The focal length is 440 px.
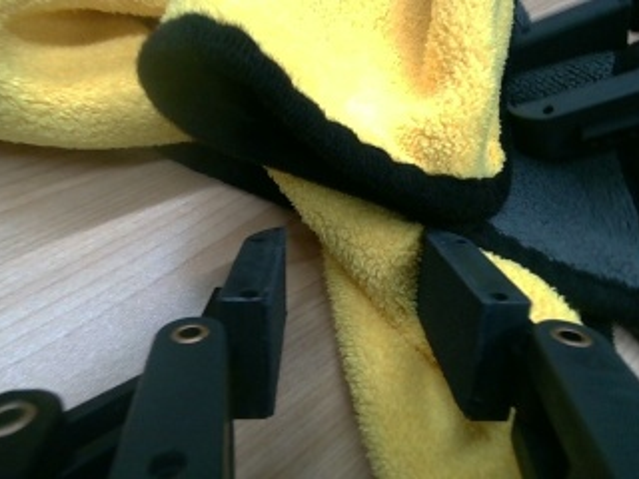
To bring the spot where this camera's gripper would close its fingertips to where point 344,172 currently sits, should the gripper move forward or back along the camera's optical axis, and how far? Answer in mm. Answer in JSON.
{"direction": "back", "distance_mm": 26}

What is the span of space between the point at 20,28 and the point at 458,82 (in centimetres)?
11.7

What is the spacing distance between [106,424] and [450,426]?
0.074 meters

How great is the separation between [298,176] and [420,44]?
58 millimetres

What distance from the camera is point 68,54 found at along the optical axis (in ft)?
0.401

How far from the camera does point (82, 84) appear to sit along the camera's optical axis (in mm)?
119

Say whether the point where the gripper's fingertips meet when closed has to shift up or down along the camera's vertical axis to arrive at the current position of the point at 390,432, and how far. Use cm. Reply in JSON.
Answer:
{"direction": "down", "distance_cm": 3.9}

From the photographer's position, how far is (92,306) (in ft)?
0.351

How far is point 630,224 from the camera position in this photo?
150 millimetres

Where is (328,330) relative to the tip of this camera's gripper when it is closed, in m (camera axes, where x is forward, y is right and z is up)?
(0.006, -0.005, -0.017)

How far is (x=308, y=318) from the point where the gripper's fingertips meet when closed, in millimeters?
19

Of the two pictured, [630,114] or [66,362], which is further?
[630,114]

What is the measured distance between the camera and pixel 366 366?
0.368 feet

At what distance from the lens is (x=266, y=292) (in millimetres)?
74

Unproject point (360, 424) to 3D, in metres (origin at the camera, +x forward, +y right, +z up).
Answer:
(0.108, 0.010, -0.046)

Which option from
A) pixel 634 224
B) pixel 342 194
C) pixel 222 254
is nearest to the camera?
pixel 342 194

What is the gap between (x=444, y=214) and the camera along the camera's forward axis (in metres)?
0.097

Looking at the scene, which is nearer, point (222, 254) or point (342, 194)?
point (342, 194)

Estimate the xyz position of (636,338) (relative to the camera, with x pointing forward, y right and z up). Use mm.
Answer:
(138, 100, -31)

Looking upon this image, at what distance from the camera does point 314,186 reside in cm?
9.8

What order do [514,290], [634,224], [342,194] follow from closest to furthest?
[514,290]
[342,194]
[634,224]

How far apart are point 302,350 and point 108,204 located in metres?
0.068

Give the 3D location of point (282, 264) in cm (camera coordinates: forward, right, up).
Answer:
(8.7, -0.7, -0.5)

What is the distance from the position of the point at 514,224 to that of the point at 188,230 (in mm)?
101

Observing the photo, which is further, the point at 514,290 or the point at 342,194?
the point at 342,194

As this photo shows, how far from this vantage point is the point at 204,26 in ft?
0.245

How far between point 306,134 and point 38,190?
85mm
